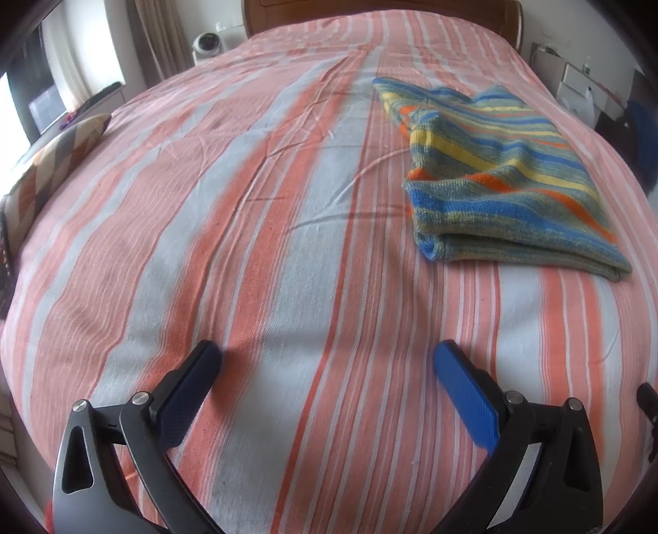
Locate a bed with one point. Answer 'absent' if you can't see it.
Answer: (287, 267)
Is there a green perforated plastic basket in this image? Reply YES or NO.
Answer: NO
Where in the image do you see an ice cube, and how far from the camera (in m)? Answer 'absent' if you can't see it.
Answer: absent
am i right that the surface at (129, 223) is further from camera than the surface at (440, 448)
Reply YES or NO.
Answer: YES
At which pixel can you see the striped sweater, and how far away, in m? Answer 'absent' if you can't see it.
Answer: (506, 180), 0.110 meters
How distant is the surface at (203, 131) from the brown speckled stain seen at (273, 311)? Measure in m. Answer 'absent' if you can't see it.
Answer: absent
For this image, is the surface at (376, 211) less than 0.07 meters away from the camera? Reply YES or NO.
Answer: NO
